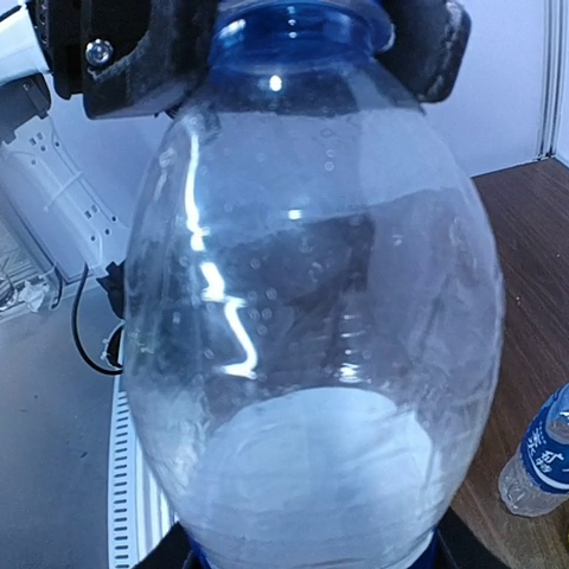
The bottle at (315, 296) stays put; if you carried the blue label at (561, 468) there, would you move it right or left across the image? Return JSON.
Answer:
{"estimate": "left"}
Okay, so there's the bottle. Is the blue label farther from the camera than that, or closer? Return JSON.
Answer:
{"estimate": "farther"}
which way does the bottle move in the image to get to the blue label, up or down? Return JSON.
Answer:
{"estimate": "down"}
